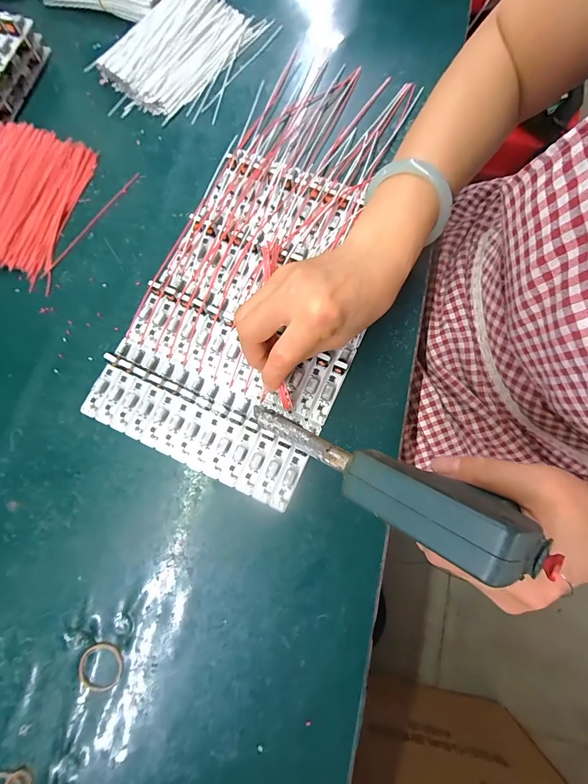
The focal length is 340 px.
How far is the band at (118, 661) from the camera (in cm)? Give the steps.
Endpoints: (100, 641), (100, 693)
Actual size ≈ 3.7 cm
Size in the image = 693 − 641 = 52 px
Depth = focal length × actual size ÷ size in the image = 340 × 3.7 ÷ 52 = 24.2 cm
